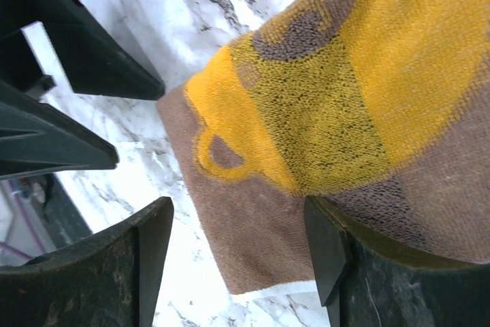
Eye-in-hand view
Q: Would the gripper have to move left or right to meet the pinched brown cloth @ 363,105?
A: right
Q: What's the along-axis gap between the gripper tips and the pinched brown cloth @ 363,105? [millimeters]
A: ~15 millimeters
